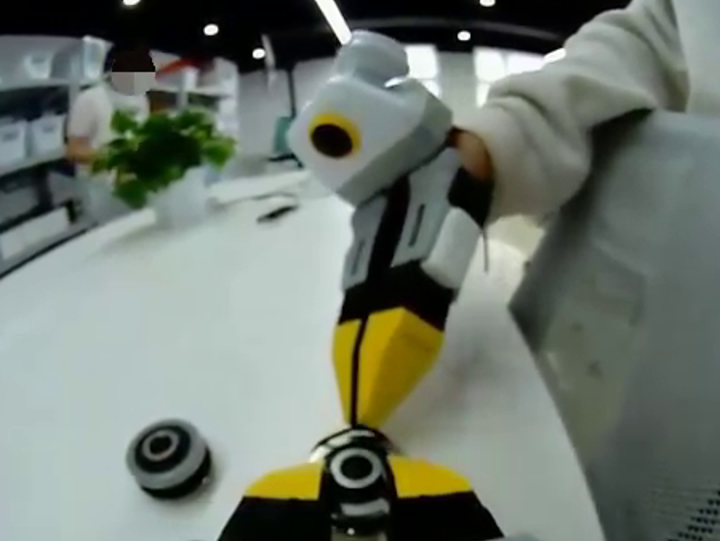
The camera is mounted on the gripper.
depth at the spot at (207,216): 779 millimeters
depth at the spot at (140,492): 112 millimeters
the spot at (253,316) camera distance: 277 millimeters
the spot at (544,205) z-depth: 224 millimeters
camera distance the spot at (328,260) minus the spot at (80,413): 236 millimeters
